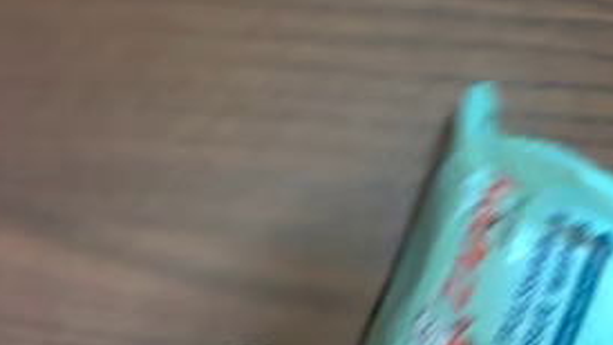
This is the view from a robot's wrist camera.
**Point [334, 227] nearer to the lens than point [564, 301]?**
no

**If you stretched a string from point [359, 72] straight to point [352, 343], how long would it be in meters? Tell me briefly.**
Looks like 0.070 m.

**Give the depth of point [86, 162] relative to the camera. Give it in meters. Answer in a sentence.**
It's about 0.193 m away.

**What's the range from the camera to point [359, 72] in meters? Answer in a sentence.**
It's about 0.196 m away.

